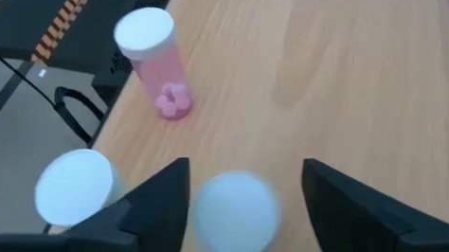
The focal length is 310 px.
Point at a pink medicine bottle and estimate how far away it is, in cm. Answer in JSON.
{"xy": [144, 29], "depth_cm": 13.5}
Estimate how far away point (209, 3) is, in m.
0.228
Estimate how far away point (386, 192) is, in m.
0.144
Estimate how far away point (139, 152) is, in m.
0.165
